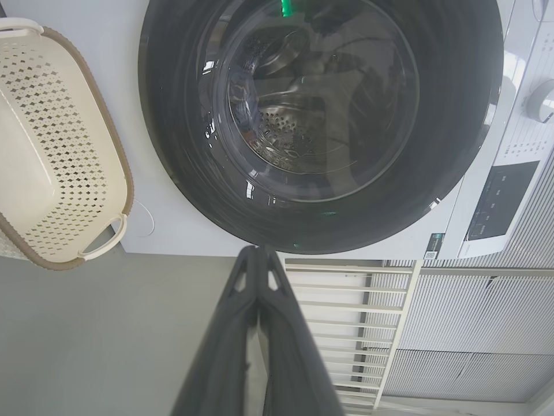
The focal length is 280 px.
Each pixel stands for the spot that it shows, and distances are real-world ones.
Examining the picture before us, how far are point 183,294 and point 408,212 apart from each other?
0.77 meters

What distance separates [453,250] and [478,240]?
0.142 ft

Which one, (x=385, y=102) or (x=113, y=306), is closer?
(x=385, y=102)

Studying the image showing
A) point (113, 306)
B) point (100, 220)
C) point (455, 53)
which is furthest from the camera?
point (113, 306)

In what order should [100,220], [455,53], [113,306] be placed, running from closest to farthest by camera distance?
1. [455,53]
2. [100,220]
3. [113,306]

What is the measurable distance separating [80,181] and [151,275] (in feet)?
1.19

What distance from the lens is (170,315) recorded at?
0.85 meters

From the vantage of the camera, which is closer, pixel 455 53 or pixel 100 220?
pixel 455 53

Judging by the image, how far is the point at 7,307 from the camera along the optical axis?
0.39 metres

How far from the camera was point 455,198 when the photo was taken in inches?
18.05

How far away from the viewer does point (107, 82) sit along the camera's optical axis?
1.325 ft

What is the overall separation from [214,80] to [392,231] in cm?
35.3

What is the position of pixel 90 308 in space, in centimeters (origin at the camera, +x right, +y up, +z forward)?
(-36.9, -20.0, 54.2)

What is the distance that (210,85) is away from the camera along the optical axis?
1.319 ft

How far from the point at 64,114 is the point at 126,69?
0.13m

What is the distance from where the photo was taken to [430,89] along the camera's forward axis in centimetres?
35.7

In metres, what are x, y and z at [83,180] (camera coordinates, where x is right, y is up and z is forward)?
(-0.333, 0.047, 0.468)

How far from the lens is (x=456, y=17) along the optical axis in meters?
0.30

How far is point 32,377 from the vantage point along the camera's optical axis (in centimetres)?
42.3

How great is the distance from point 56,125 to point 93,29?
0.530 ft

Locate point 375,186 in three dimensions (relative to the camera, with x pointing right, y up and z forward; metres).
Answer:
(0.151, 0.032, 0.438)

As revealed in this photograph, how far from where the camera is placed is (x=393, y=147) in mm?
411

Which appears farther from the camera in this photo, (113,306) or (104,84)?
(113,306)
